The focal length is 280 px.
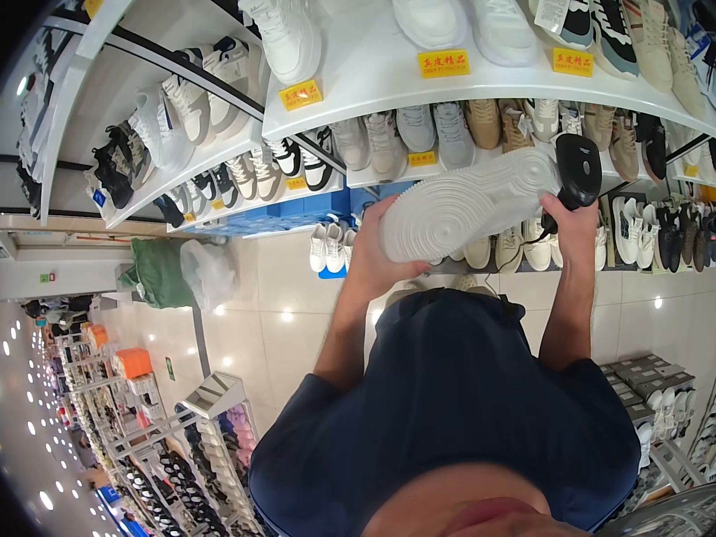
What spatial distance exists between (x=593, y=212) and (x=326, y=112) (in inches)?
16.91

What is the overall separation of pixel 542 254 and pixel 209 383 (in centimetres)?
275.1

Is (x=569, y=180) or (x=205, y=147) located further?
(x=205, y=147)

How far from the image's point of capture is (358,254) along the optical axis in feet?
1.211

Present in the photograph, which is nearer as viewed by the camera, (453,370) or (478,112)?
(453,370)

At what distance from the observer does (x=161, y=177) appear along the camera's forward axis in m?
0.644

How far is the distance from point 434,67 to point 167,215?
4.537ft

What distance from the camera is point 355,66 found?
1.271 ft

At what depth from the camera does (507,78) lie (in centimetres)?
30.2

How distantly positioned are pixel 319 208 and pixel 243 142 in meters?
0.802

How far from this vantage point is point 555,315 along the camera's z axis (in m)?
0.344

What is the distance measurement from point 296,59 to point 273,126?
147 millimetres

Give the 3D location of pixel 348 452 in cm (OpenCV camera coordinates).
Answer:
(-1.2, 16.2, 20.4)

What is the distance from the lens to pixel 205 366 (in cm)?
227.9

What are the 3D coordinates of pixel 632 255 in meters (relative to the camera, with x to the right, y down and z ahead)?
(1.069, -0.061, 0.668)

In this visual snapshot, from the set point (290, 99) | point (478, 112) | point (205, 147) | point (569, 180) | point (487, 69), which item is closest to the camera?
point (569, 180)

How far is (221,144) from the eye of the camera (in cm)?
50.0

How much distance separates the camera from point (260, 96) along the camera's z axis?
0.468m

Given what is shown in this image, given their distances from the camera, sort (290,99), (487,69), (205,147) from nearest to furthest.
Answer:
(487,69) → (290,99) → (205,147)

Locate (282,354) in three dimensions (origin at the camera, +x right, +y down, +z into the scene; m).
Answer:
(-0.560, 0.625, 1.895)

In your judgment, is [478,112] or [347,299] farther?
[478,112]

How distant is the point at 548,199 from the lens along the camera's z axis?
268 millimetres

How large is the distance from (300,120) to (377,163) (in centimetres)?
33.4
